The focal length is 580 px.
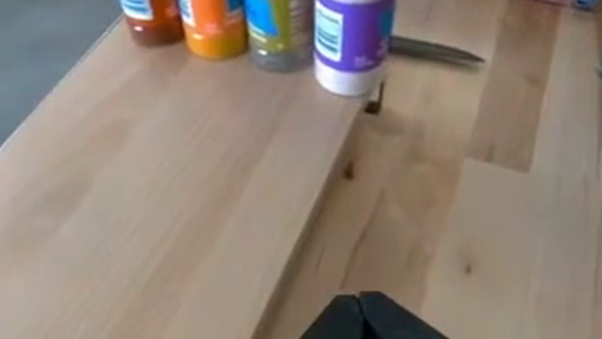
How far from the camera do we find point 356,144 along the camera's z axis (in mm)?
407

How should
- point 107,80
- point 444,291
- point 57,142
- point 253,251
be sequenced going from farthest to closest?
point 107,80 → point 57,142 → point 444,291 → point 253,251

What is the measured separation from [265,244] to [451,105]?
20.2 cm

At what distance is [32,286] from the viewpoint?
28.8cm

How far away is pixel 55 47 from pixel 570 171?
66.66 inches

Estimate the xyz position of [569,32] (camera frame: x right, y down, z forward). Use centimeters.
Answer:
(22.1, -11.2, 48.4)

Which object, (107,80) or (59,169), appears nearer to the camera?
(59,169)

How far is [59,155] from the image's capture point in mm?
348

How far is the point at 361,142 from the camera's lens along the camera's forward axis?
1.340 ft

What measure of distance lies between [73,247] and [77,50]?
1.59 meters

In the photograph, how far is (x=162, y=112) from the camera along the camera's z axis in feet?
1.21

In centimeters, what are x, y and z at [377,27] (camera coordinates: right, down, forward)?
(4.4, -8.1, 34.0)

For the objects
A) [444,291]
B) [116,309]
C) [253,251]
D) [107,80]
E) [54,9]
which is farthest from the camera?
[54,9]

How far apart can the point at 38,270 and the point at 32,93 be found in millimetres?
1498

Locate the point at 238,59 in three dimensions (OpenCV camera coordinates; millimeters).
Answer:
(-43, -74, 401)

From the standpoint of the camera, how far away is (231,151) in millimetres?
346

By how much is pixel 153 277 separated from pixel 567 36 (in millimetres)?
386

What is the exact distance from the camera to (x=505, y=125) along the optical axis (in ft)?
1.37

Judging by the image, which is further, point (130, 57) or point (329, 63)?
point (130, 57)

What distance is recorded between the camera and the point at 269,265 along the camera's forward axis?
29.4 centimetres

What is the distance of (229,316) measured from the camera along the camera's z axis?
0.28 meters

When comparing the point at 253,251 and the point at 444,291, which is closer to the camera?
the point at 253,251

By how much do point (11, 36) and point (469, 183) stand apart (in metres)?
1.79
